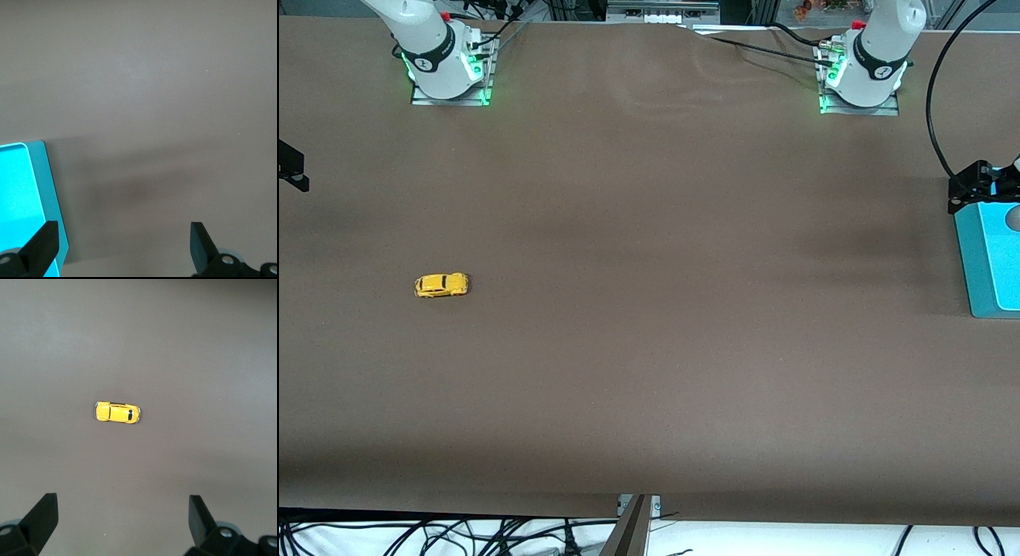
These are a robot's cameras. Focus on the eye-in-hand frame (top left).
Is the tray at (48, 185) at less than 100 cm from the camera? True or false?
true
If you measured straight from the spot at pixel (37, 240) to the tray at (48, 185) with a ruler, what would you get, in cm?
about 44.3 cm
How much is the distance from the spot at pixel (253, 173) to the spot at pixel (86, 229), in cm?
about 45.9 cm
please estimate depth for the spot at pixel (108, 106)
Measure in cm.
about 54.2 cm
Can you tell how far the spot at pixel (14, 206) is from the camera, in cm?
about 57.7 cm
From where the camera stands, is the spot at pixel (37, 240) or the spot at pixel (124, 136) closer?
the spot at pixel (37, 240)
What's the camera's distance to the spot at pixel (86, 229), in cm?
about 58.9 cm
